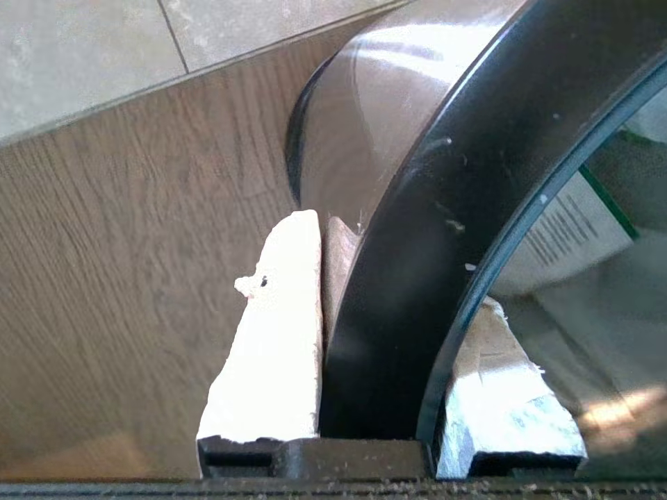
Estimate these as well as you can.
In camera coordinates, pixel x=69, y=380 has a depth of 54 centimetres.
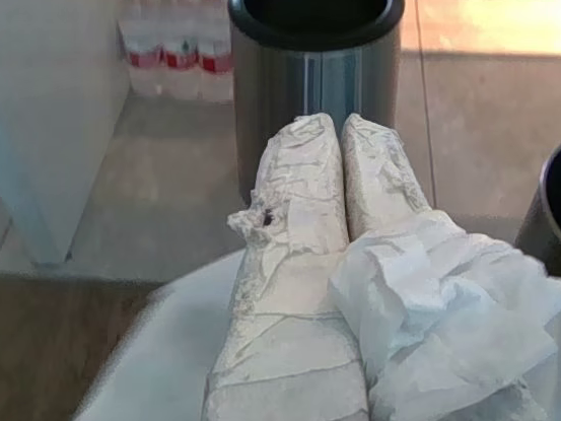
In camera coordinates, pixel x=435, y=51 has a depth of 123 centimetres.
